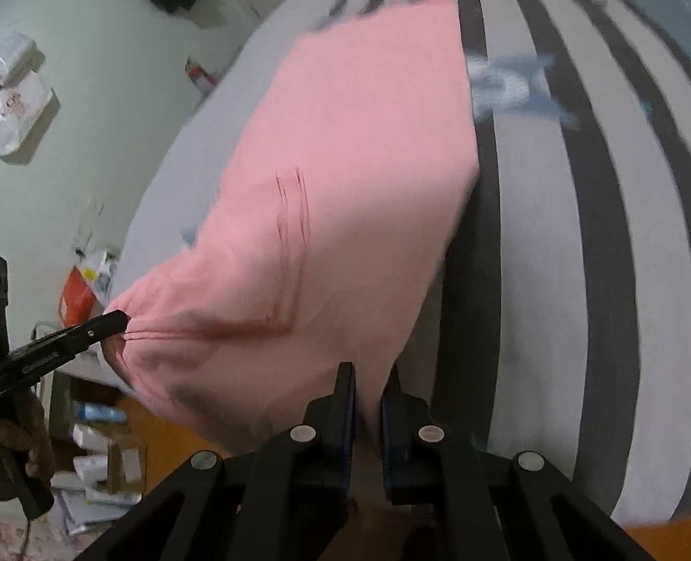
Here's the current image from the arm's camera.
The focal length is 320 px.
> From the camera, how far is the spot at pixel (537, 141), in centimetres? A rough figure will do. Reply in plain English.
The spot at pixel (537, 141) lies at roughly 20 cm from the camera.
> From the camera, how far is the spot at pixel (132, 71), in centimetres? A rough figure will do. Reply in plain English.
The spot at pixel (132, 71) lies at roughly 129 cm from the camera.
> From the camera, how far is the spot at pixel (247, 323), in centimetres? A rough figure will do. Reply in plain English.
The spot at pixel (247, 323) lies at roughly 18 cm from the camera.
